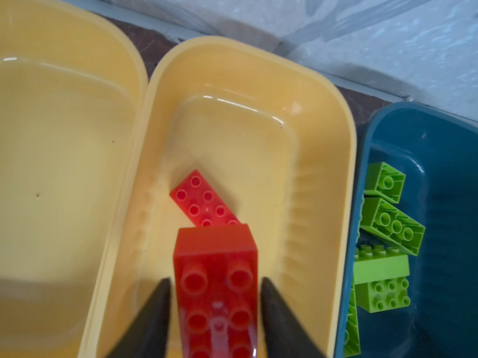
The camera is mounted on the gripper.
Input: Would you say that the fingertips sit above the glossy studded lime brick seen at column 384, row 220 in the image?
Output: No.
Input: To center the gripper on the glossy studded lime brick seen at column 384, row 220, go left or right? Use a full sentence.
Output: Relative to the gripper, the glossy studded lime brick seen at column 384, row 220 is on the right.
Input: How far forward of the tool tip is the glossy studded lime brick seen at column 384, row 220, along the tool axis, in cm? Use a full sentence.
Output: Depth-wise, along the approach, the glossy studded lime brick seen at column 384, row 220 lies in front of the fingers by 11.0 cm.
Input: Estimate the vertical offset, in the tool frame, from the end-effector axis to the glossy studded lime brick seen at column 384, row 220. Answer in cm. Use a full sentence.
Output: The TCP, moving up or down in the gripper's own frame to center on the glossy studded lime brick seen at column 384, row 220, needs to go 5.2 cm down.
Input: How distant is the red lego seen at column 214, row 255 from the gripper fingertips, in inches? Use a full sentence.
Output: From the end effector fingertips to the red lego seen at column 214, row 255 it is 1.1 in.
